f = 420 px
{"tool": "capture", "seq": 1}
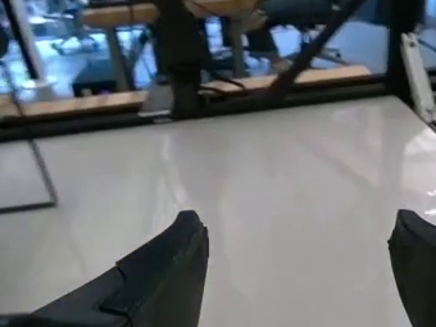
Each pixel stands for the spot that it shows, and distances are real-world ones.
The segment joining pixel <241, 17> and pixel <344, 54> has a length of 128.2 cm.
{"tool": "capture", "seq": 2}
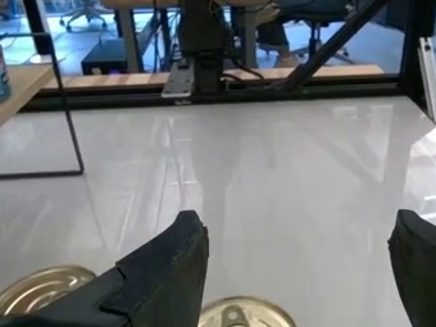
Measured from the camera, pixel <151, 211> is 48.9 cm away.
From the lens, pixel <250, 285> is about 37.9 cm away.
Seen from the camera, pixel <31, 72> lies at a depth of 47.4 cm.
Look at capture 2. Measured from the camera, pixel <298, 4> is 220.6 cm away.
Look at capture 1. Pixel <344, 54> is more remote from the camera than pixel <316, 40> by 233.0 cm.
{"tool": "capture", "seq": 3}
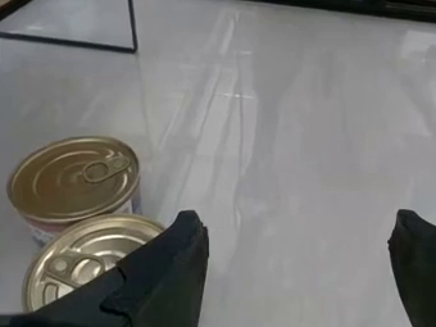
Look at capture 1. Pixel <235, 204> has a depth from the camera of 48.9 cm.
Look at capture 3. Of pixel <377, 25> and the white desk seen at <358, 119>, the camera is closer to the white desk seen at <358, 119>.
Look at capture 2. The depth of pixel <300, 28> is 277.2 cm.
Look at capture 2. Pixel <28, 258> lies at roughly 43.5 cm from the camera.
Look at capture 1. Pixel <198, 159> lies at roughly 59.5 cm from the camera.
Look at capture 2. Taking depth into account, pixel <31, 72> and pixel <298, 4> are 199.6 cm apart.
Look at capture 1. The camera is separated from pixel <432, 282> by 8.0 cm.
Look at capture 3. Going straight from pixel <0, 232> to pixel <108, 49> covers 28.6 cm.
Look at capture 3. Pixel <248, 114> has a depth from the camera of 43.1 cm.
